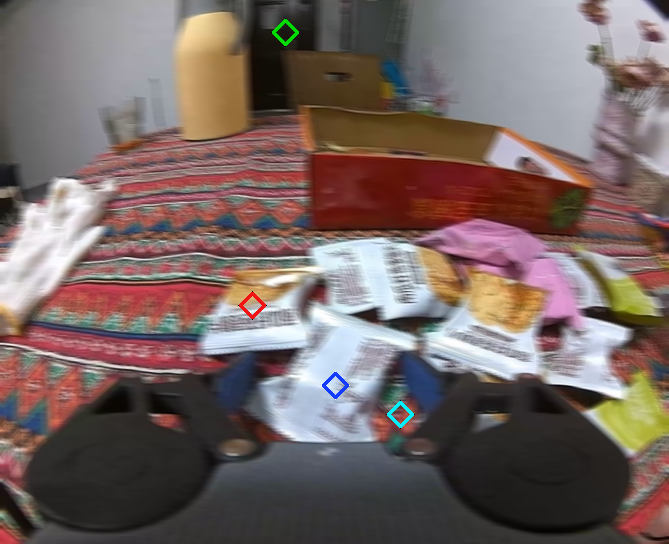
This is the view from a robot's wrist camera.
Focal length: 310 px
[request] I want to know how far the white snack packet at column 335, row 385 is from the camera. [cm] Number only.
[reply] 13.3
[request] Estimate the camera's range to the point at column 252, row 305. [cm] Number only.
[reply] 16.7
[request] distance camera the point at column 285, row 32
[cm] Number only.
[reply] 344.7
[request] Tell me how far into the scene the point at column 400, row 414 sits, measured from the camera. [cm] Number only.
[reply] 14.4
